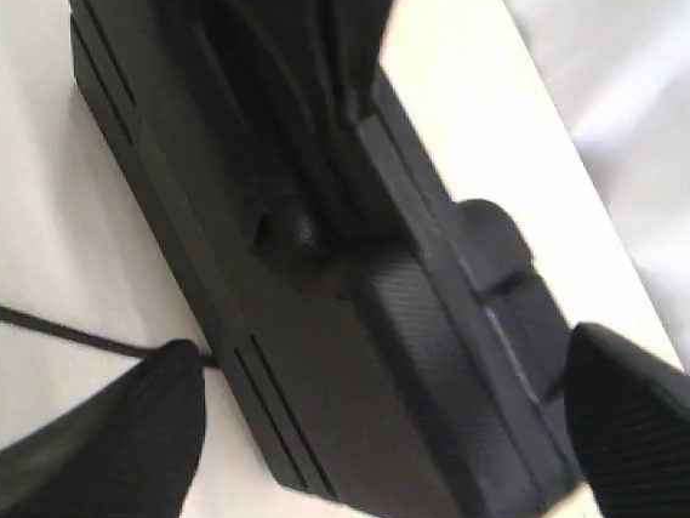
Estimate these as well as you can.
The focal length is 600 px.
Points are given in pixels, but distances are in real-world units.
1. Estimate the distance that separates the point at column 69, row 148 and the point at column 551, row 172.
38 cm
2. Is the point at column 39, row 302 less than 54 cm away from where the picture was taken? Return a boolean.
True
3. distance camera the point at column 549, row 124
53 cm
